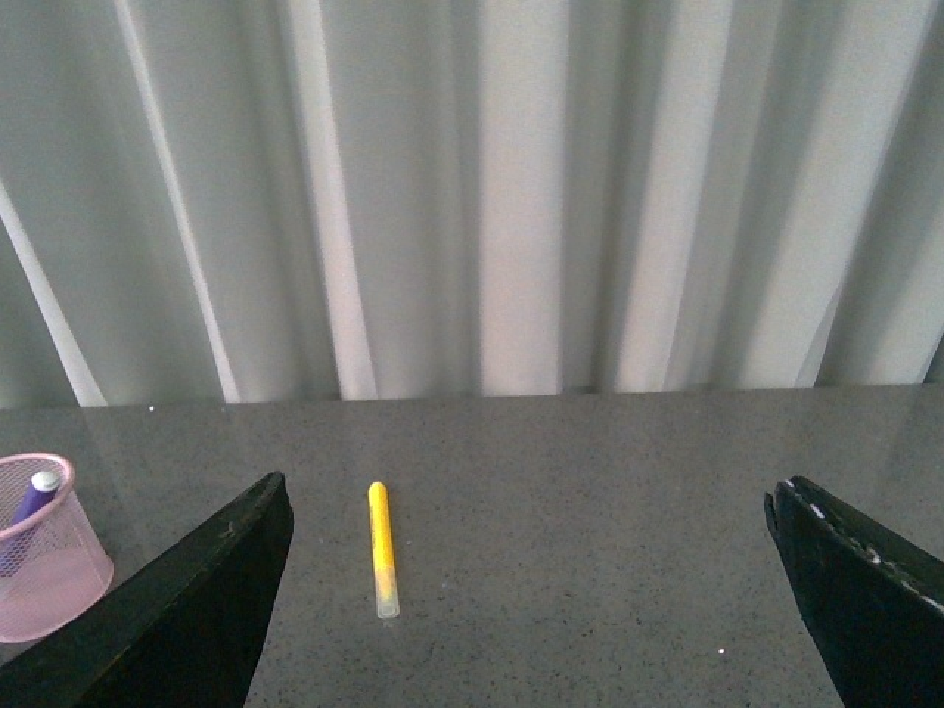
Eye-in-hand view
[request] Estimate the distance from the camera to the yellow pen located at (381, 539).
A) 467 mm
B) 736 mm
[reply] A) 467 mm
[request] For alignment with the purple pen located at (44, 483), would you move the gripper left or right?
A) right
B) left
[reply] B) left
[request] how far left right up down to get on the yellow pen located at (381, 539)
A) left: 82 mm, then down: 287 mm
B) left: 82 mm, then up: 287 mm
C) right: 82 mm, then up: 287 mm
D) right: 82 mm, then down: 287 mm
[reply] A) left: 82 mm, then down: 287 mm
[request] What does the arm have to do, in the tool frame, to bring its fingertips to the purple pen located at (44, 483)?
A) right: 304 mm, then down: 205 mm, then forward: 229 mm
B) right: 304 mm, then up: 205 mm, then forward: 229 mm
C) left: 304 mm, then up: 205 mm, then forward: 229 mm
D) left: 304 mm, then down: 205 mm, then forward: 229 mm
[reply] D) left: 304 mm, then down: 205 mm, then forward: 229 mm
